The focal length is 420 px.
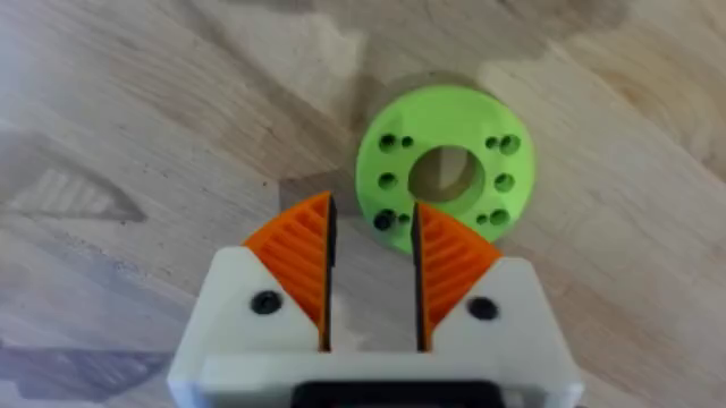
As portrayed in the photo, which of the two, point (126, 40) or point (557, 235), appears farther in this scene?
point (557, 235)

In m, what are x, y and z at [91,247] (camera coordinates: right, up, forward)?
(-0.153, -0.027, 0.229)

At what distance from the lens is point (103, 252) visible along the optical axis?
0.231 m

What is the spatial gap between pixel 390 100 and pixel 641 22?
12.6 cm

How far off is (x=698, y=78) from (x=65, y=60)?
0.311 m

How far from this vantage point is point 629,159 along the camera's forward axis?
224 mm

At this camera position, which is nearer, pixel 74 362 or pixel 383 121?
pixel 383 121

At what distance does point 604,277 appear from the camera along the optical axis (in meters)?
0.250

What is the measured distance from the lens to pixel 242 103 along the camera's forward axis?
0.205 metres

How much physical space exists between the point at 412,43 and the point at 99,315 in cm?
23.5

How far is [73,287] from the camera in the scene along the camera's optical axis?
237 millimetres

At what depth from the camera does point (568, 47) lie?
20.2 centimetres

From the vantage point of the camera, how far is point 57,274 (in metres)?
0.234

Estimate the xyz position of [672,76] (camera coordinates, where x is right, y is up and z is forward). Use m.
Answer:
(0.154, 0.062, 0.209)

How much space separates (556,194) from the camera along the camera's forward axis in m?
0.229

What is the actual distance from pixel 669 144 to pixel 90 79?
29.8 cm

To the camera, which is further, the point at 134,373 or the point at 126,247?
the point at 134,373

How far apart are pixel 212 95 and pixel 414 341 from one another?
0.606 feet

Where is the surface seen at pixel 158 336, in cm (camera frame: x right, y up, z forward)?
(-12.7, -8.4, 25.1)

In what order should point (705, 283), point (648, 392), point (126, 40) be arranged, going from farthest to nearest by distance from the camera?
point (648, 392) > point (705, 283) > point (126, 40)

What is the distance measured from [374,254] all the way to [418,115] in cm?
8.7

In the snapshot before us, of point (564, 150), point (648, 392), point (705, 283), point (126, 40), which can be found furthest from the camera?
point (648, 392)

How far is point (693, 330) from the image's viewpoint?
26.6 cm
